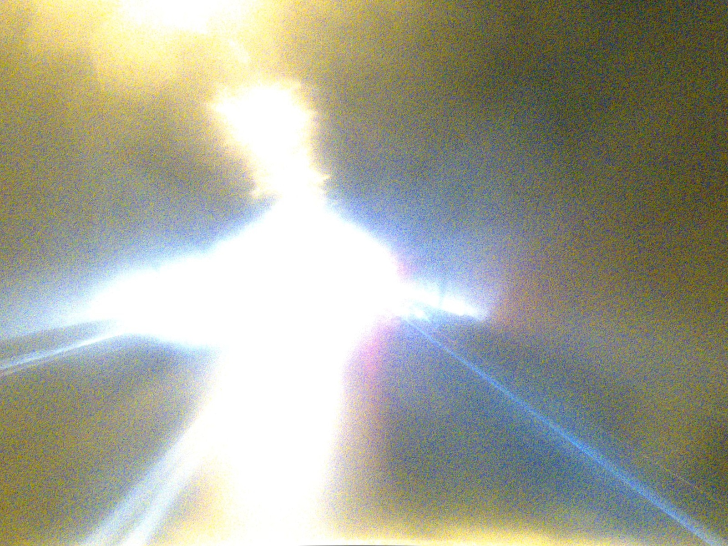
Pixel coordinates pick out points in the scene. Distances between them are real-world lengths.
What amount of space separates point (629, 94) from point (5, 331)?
453 inches

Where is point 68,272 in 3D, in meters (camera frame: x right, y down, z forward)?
(-7.09, 0.00, 17.57)

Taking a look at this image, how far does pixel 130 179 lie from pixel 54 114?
6462 mm

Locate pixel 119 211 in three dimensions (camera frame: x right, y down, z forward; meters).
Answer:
(-7.23, -1.74, 21.68)

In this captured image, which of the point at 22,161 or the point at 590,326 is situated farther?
the point at 22,161

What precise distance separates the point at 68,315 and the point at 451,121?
33.4 feet

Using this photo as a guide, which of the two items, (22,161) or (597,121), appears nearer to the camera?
(597,121)

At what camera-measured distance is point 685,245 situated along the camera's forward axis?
27.9 ft

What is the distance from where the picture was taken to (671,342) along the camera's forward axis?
8.70 m

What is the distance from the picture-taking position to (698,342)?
801cm

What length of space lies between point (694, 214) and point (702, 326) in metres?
1.21

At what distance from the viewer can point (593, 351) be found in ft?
36.1

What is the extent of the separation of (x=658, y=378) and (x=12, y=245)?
12.2m

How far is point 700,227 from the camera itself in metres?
8.25

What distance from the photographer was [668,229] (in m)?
8.84

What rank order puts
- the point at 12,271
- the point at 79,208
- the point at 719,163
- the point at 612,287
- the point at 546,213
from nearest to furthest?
the point at 719,163 < the point at 612,287 < the point at 546,213 < the point at 12,271 < the point at 79,208

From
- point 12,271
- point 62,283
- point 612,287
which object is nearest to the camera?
point 612,287

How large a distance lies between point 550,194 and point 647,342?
5065 mm

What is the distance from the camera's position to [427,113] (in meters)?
17.4

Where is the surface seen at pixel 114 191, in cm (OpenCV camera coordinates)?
(-706, -219, 2067)

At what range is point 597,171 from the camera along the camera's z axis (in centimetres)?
1110

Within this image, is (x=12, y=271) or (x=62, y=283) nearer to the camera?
(x=12, y=271)

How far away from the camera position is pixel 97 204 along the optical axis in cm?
1964
